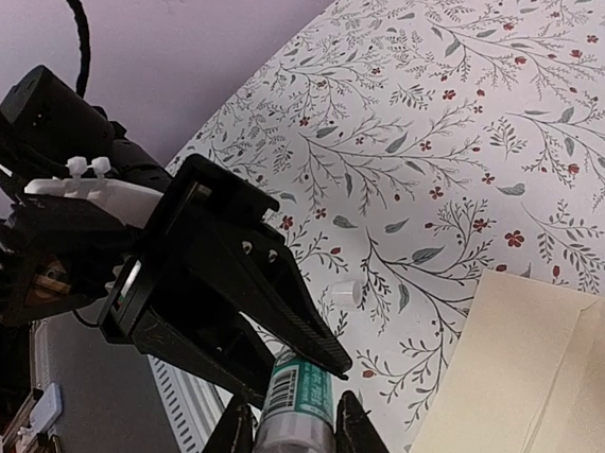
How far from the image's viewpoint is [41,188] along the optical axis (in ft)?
0.308

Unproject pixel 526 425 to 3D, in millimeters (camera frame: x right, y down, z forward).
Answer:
(169, 149, 208)

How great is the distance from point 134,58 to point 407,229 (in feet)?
1.855

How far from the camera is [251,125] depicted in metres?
0.576

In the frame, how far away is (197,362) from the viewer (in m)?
0.133

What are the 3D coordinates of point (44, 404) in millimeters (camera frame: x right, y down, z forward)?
(-517, 364, 539)

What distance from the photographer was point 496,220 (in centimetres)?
29.8

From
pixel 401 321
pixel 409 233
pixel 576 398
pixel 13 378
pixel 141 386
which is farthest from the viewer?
pixel 13 378

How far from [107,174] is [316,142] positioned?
0.365 metres

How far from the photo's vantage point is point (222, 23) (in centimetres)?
61.9

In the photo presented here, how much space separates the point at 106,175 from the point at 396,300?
264mm

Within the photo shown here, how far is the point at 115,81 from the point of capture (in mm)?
576

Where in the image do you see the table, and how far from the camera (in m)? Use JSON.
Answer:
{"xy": [415, 325], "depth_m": 0.298}

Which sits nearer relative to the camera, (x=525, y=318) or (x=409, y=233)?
(x=525, y=318)

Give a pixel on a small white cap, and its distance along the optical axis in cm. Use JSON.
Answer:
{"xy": [346, 293], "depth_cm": 34.5}

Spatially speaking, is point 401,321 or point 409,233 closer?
point 401,321

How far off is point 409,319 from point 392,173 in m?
0.161

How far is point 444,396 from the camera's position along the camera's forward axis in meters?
0.254

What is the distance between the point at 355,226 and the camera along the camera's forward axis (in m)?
0.379
